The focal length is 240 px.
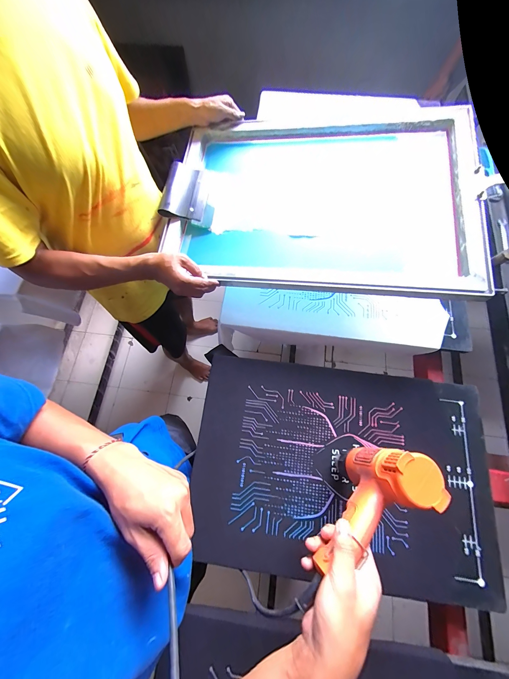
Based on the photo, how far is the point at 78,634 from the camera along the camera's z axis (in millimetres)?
202

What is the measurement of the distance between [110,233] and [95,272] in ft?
0.376

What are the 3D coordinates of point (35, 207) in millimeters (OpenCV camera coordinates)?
(-392, -237, 434)

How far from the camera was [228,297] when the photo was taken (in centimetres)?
61.9

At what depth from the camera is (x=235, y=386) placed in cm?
55.4

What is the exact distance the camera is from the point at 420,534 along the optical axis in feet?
1.525

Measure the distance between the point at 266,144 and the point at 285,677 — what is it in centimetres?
95.1

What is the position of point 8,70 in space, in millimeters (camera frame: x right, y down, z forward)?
(-325, -355, 320)

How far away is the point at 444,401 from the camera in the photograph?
21.06 inches

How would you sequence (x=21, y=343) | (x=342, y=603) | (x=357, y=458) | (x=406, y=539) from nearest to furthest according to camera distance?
(x=342, y=603) < (x=357, y=458) < (x=406, y=539) < (x=21, y=343)

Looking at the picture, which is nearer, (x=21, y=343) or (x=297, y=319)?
(x=297, y=319)

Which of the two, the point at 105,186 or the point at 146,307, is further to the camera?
the point at 146,307

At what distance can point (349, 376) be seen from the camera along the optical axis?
555 mm

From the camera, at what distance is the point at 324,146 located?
2.057ft

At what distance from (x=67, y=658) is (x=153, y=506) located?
105 mm

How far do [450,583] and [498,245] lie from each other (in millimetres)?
745

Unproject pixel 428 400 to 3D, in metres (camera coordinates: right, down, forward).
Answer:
(0.384, 0.135, 0.534)

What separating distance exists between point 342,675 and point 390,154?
883mm

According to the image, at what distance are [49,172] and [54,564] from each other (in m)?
0.514

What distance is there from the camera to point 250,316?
1.998ft

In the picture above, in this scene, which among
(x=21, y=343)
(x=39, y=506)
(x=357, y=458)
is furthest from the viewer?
(x=21, y=343)

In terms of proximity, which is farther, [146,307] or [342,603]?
[146,307]

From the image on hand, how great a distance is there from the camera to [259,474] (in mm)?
501
